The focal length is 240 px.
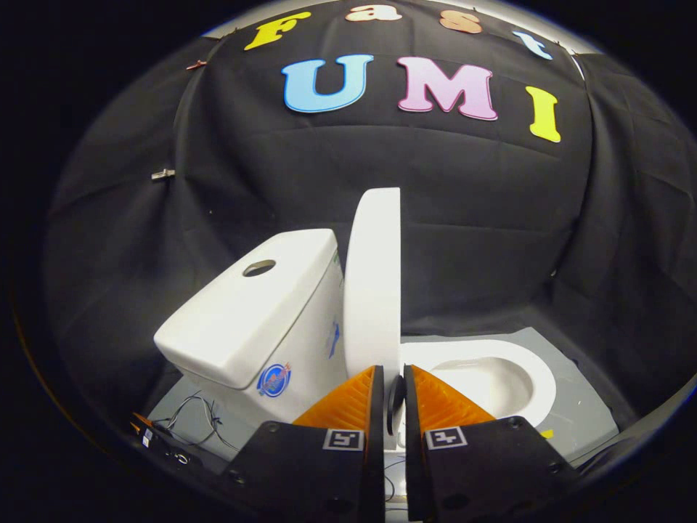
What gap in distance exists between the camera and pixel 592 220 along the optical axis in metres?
0.603

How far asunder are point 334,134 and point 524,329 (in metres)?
1.315

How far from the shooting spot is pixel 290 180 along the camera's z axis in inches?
30.98

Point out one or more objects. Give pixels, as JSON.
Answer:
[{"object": "toilet lid", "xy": [372, 276]}, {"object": "grey base plate", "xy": [574, 407]}]

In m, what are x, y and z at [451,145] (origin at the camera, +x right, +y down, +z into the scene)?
(0.327, -0.459, 0.661)

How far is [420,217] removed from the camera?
0.797 metres

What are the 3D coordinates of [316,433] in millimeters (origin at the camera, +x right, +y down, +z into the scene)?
(-16, 73, 67)

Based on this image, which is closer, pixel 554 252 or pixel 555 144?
pixel 555 144

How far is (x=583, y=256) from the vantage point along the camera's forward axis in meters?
0.682

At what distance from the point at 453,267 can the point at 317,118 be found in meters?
0.824

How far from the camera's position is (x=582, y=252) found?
27.03 inches

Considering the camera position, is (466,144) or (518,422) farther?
(466,144)

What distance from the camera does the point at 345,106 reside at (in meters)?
0.644

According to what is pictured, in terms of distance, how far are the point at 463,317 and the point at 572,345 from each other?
654 millimetres

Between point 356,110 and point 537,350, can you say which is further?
point 537,350

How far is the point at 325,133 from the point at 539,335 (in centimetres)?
139.4

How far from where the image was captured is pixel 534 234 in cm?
76.2

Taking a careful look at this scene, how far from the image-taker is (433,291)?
947 mm
